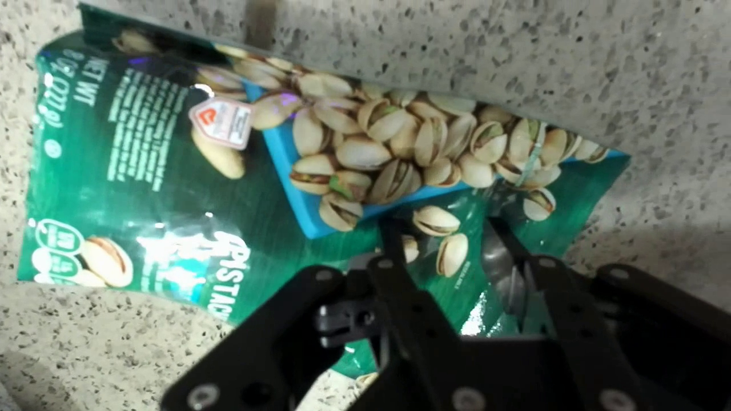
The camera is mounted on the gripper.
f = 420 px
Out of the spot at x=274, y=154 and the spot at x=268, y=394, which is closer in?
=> the spot at x=268, y=394
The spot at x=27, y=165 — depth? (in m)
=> 0.193 metres
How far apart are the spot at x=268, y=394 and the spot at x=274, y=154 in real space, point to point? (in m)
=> 0.082 metres
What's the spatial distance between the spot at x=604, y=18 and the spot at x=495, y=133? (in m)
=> 0.062 metres
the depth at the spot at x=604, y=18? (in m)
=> 0.155 metres
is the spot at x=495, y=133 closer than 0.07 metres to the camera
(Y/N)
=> N
